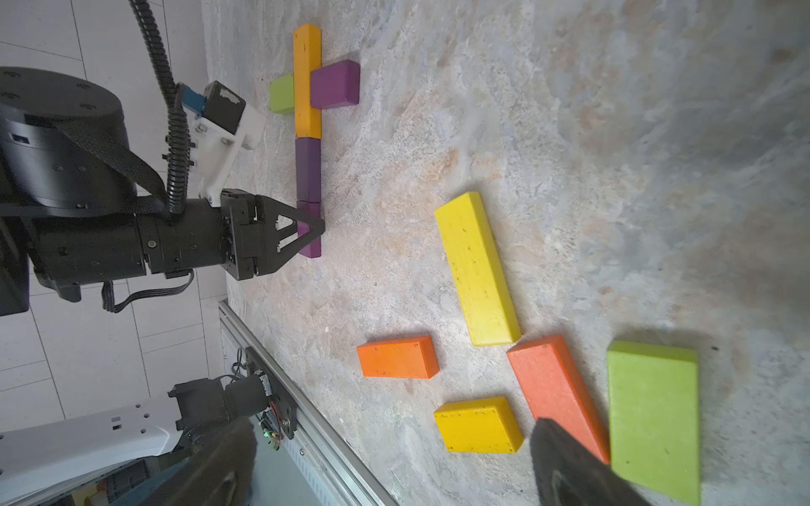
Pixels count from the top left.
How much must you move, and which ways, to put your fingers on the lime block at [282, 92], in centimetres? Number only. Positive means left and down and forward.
[+12.9, -11.1, +30.6]
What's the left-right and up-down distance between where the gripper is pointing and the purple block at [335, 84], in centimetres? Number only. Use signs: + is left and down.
[+5.4, -11.1]
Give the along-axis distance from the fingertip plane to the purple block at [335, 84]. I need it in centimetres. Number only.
23.1
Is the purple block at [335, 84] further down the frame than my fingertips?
no
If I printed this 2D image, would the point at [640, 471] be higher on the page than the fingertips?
no
